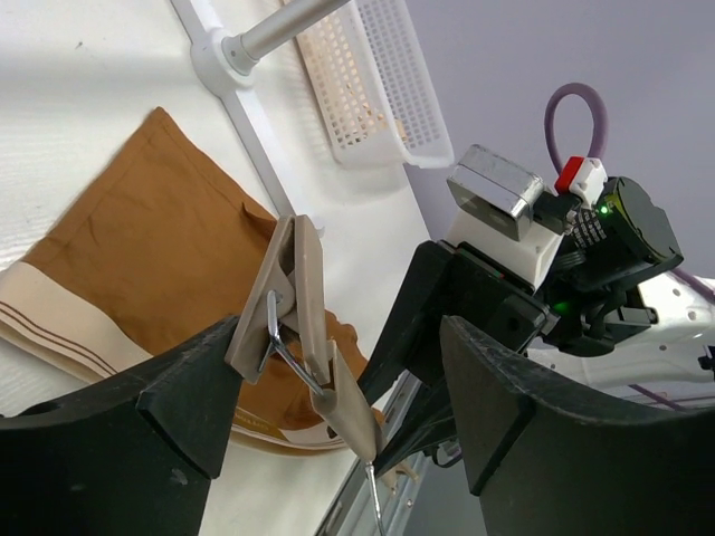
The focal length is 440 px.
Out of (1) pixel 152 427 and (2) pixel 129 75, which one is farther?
(2) pixel 129 75

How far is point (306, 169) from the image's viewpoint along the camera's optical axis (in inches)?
20.20

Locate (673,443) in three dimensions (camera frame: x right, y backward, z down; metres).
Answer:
(0.032, -0.045, 0.018)

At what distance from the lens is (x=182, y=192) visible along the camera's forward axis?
0.339m

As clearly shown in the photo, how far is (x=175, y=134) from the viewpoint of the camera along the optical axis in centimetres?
34.9

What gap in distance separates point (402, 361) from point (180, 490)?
17.8 cm

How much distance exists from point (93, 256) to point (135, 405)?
0.741 ft

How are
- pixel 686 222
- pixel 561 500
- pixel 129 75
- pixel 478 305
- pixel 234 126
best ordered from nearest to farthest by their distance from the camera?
pixel 561 500 < pixel 478 305 < pixel 129 75 < pixel 234 126 < pixel 686 222

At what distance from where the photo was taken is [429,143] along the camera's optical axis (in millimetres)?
733

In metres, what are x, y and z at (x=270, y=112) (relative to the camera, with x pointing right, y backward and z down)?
(-0.099, -0.478, -0.178)

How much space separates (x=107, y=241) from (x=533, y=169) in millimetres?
697

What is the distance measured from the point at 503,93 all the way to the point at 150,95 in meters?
0.607

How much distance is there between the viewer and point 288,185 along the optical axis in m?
0.437

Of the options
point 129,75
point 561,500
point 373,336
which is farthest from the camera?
point 373,336

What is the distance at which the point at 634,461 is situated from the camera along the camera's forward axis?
50 millimetres

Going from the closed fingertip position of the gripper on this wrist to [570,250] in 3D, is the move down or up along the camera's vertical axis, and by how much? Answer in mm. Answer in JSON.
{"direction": "up", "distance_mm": 31}

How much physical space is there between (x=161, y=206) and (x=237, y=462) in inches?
7.73

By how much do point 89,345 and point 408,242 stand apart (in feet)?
1.799

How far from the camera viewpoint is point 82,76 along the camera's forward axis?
0.290 meters

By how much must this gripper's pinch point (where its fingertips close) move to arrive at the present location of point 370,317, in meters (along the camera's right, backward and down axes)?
(0.018, -0.404, 0.038)

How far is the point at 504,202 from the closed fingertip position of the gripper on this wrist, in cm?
10.0

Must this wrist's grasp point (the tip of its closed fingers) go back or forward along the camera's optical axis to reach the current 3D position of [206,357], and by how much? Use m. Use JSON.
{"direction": "back", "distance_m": 0.038}

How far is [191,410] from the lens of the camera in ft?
0.337

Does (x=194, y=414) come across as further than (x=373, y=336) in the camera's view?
No

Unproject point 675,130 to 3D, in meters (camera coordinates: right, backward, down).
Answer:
(0.486, -0.667, -0.223)

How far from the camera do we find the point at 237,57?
387mm
